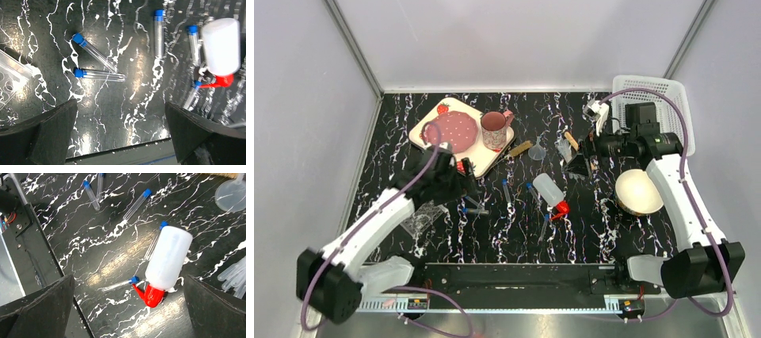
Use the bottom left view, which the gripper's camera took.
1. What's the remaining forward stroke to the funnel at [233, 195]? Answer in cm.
23.2 centimetres
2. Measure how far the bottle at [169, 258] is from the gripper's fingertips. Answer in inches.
7.6 inches
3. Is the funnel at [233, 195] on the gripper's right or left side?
Right
